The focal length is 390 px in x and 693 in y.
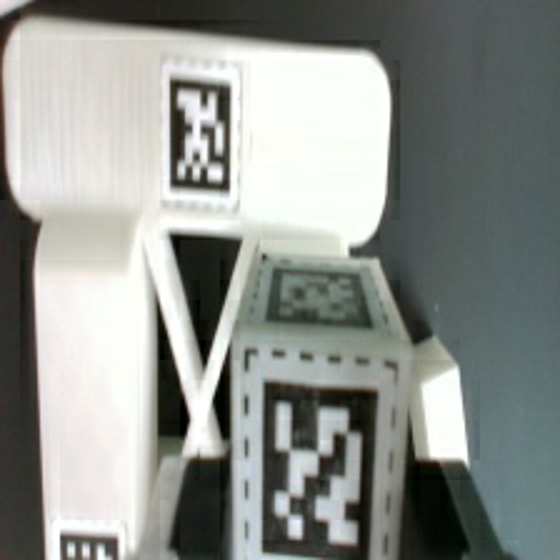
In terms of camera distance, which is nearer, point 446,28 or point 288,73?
point 288,73

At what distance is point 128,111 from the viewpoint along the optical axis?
12.6 cm

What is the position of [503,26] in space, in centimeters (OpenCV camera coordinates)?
(12.1, -7.7, 21.8)

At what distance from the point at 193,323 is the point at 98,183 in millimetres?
107

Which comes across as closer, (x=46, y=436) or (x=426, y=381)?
(x=46, y=436)

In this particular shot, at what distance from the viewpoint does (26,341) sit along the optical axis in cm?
22.6

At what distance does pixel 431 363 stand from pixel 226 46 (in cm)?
15.1

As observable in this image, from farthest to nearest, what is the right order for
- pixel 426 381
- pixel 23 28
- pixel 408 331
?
pixel 408 331 → pixel 426 381 → pixel 23 28

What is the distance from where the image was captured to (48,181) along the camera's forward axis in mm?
128

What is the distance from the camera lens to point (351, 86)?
0.127 m

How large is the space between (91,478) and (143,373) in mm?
25

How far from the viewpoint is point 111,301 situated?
126 mm

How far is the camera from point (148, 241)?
0.131 metres

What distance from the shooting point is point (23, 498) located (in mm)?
237

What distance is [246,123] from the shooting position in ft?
0.419

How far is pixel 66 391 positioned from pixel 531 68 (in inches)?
9.61

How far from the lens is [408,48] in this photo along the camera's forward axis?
217mm

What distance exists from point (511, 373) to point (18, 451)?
0.974ft

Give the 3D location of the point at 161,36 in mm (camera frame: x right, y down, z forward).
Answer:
(-38, -42, 124)

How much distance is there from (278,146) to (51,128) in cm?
7.3

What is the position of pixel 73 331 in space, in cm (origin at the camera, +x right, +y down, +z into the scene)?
(-6.7, 1.0, 12.6)

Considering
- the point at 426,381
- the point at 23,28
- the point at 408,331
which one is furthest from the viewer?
the point at 408,331

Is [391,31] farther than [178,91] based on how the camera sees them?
Yes
